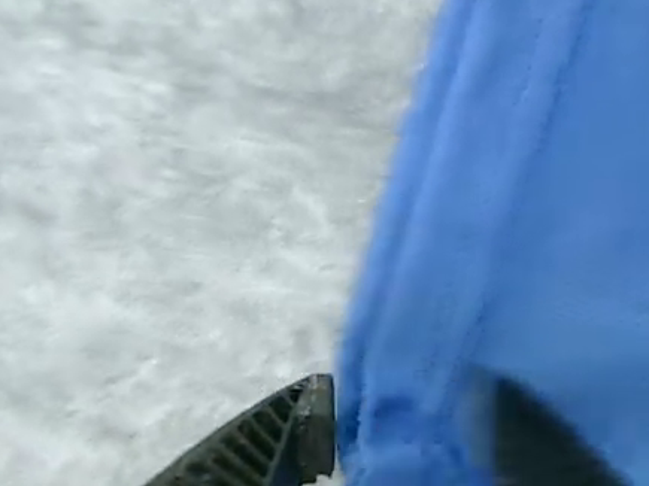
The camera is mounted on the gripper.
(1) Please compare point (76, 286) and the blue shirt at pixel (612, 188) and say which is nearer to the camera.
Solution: blue shirt at pixel (612, 188)
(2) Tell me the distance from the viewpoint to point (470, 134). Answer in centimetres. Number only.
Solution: 12.2
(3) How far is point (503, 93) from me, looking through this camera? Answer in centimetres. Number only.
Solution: 12.1
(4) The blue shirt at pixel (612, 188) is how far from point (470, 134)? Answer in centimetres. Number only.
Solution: 2.7
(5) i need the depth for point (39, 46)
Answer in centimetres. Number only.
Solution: 13.2
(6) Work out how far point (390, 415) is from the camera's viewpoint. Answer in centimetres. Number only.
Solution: 13.1
